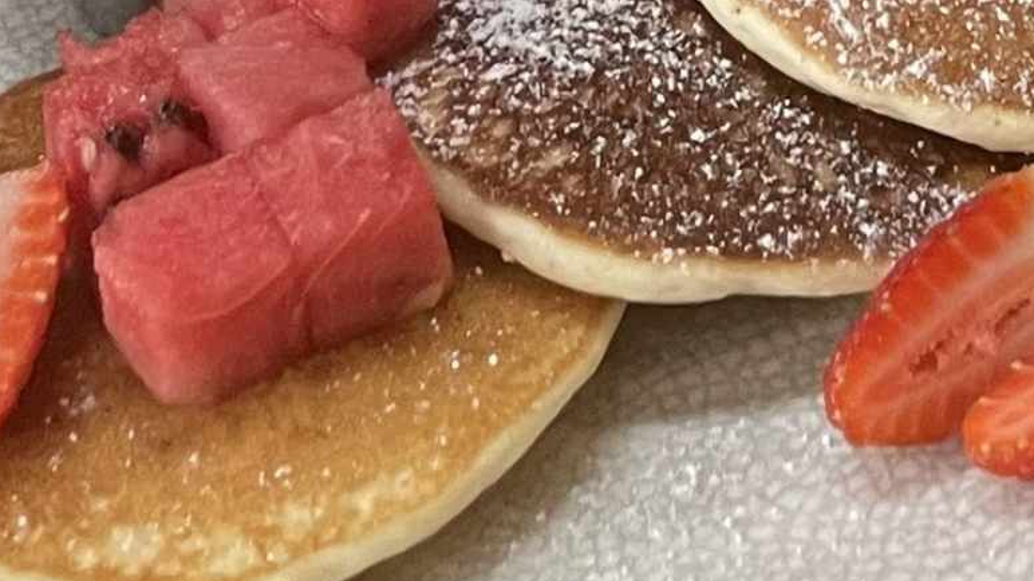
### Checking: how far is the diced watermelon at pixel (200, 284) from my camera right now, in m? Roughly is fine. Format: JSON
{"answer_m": 0.37}

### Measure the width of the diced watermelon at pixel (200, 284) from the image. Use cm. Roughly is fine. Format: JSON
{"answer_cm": 3}

